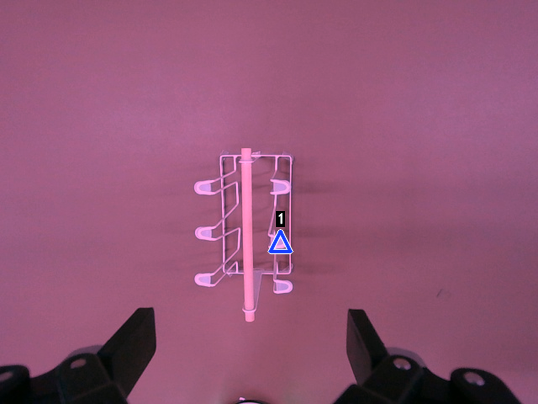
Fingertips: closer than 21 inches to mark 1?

yes

